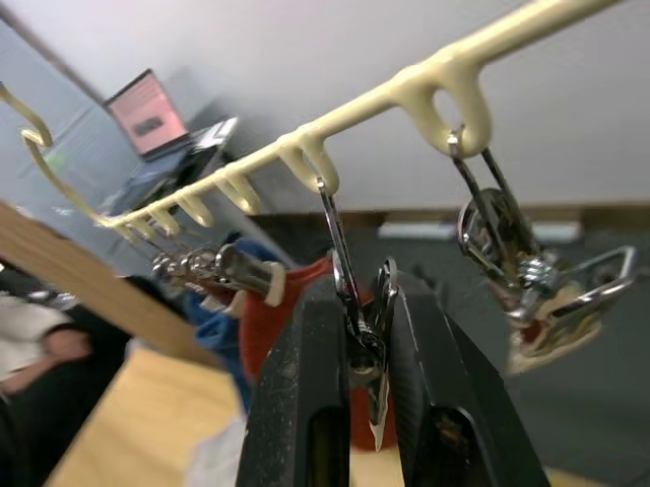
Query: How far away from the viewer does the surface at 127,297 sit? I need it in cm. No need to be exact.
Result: approximately 51 centimeters
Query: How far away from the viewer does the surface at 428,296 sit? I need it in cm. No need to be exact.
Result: approximately 8 centimeters
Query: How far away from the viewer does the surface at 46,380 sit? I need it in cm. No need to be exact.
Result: approximately 87 centimeters
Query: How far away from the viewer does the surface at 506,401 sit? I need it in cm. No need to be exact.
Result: approximately 6 centimeters
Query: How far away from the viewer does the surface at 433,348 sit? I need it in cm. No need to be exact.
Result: approximately 7 centimeters
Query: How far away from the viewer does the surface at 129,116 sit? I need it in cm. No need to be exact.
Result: approximately 135 centimeters
